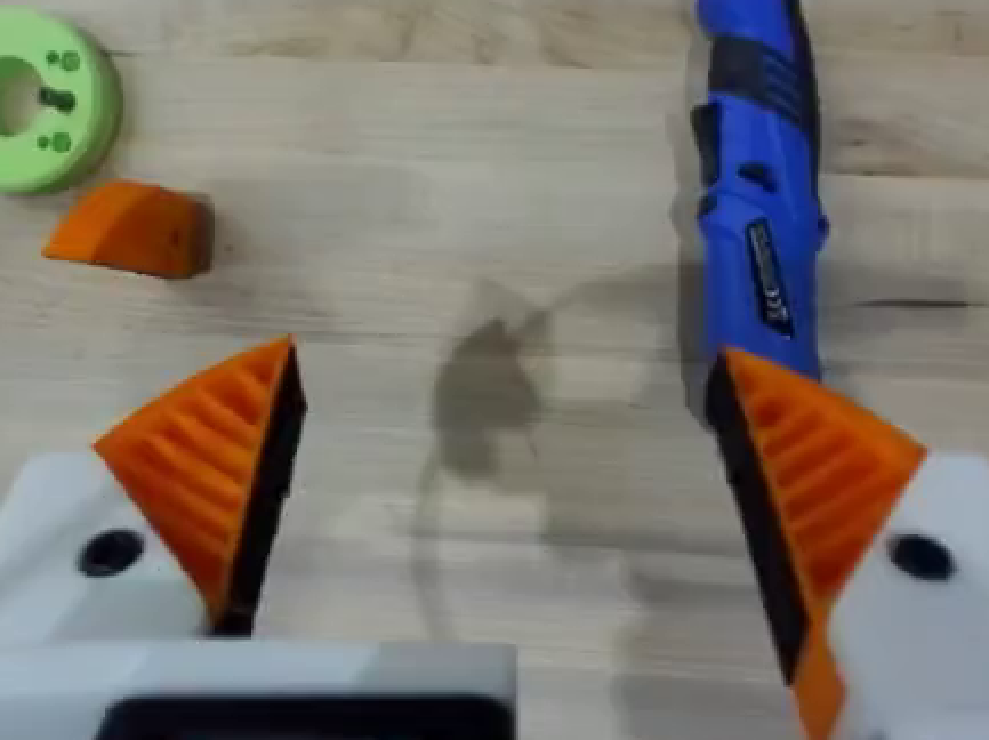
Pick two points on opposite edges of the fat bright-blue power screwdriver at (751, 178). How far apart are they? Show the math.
Physical size ≈ 4.7 cm
Endpoints: (703, 181), (817, 175)
Apparent size = sqrt((817 - 703)^2 + (181 - 175)^2) = 114 px
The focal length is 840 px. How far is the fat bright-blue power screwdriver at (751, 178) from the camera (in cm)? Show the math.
Depth = focal length * physical size / apparent size = 840 * 4.7 / 114 = 34.6 cm
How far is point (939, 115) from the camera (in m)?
0.386
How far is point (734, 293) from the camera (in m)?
0.351
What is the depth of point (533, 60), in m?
0.398
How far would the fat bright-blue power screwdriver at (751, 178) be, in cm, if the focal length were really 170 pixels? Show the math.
Depth = focal length * physical size / apparent size = 170 * 4.7 / 114 = 7.0 cm
